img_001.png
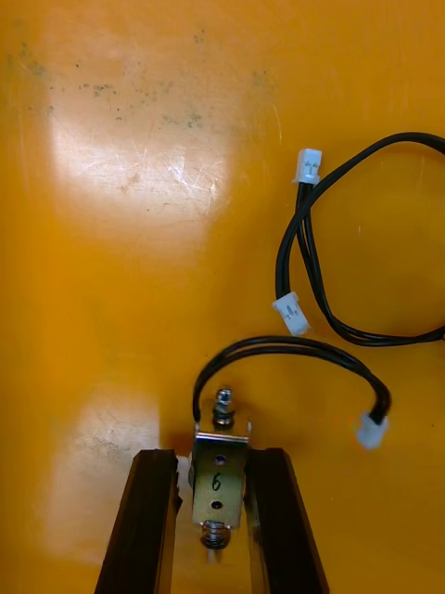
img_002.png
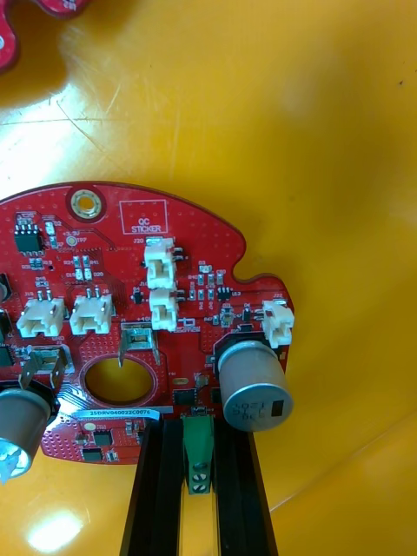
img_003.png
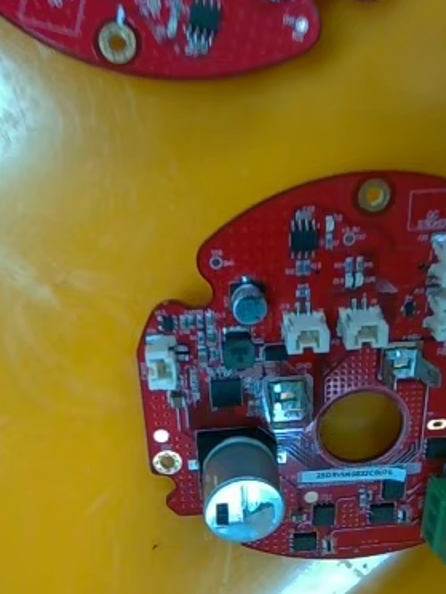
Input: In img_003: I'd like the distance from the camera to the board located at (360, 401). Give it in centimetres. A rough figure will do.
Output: approx. 13 centimetres
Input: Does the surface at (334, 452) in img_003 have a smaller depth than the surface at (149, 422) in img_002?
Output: nope
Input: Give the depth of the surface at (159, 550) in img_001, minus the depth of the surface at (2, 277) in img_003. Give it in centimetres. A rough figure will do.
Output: -6 centimetres
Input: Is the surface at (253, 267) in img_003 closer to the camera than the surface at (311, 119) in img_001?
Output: nope
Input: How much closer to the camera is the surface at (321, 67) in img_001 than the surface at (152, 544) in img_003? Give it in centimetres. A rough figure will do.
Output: 6 centimetres
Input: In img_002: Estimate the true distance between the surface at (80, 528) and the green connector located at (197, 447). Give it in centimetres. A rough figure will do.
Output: approx. 7 centimetres
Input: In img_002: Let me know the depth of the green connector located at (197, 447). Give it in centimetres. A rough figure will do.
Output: approx. 9 centimetres
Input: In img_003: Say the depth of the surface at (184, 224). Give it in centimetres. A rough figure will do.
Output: approx. 13 centimetres
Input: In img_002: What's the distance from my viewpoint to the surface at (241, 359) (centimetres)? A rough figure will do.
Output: approx. 8 centimetres
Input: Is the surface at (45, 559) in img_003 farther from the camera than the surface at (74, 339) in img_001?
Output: yep
